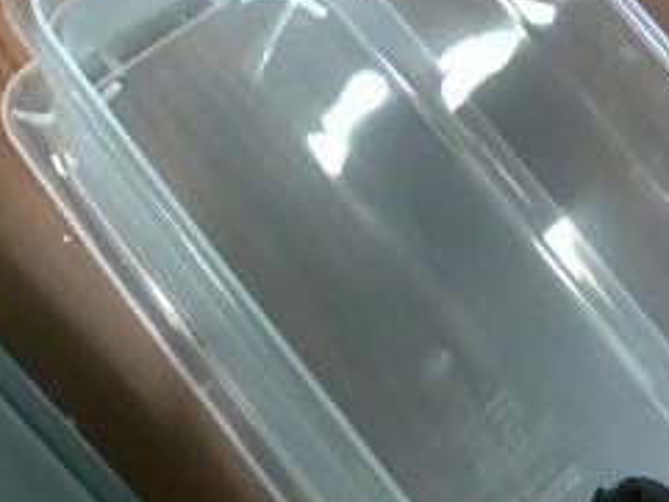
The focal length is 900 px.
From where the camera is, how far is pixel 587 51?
13.84 inches

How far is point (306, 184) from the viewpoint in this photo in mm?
320

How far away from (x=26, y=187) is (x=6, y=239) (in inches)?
0.75

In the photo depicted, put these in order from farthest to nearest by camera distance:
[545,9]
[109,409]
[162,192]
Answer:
[545,9] → [109,409] → [162,192]

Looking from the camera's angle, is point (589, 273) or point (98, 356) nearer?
point (98, 356)

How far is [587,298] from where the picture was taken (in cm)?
34.4

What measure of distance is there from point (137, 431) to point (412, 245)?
11.6 centimetres

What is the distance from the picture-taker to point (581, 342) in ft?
1.115

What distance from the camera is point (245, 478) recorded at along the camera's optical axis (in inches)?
11.44

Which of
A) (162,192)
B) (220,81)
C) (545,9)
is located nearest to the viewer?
(162,192)

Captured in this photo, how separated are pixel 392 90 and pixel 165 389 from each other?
0.449 feet

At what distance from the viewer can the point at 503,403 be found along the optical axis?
12.81 inches

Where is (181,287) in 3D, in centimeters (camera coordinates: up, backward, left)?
(-1.2, -29.0, 5.0)

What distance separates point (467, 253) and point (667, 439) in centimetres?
9.4

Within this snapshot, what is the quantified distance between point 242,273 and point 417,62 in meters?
0.105

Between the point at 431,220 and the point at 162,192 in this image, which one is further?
the point at 431,220

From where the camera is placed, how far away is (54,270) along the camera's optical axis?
0.938ft

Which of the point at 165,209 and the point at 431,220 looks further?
the point at 431,220

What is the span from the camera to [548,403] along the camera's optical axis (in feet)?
1.085

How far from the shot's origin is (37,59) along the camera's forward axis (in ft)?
0.648

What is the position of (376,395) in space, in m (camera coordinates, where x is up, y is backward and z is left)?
(-0.048, -0.312, -0.012)

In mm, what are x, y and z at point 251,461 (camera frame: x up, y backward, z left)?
(-67, -291, 28)

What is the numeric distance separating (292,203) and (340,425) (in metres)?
0.112
